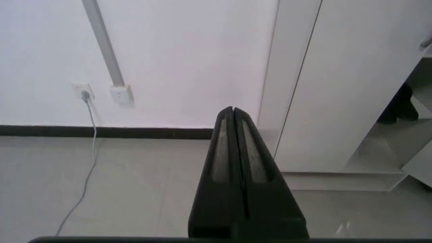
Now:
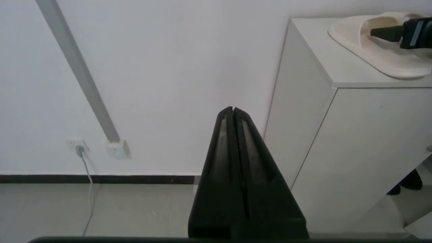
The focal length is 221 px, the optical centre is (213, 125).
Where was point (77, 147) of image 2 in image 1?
[83, 92]
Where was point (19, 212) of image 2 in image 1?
[25, 161]
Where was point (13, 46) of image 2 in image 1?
out of view
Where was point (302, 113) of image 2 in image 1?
[298, 16]
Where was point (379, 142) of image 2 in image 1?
[372, 35]
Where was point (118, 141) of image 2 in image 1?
[122, 85]
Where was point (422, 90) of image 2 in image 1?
out of view
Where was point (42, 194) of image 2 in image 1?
[48, 146]
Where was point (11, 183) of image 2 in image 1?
[18, 136]
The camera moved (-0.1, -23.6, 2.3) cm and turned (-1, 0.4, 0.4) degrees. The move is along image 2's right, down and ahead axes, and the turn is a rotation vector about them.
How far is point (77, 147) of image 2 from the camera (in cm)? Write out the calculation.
Match in image 1: (83, 92)
Lens distortion: small
With the camera's turn undone = (83, 92) rotated by (1, -0.4, -0.4) degrees = (80, 89)
Parallax in y = 89 - 147 = -58 px
Pixels from centre = 89 - 125 = -36 px
Depth = (focal length * move down - pixels from centre * move ahead) / parallax = (221 * (-23.6) - (-36) * 2.3) / (-58) = (-5215.6 - (-82.8)) / (-58) = -5132.8 / (-58) = 88.5 cm
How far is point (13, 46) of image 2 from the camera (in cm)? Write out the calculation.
Match in image 1: out of view, so can't triangulate
Estimated depth ≈ 60.8 cm
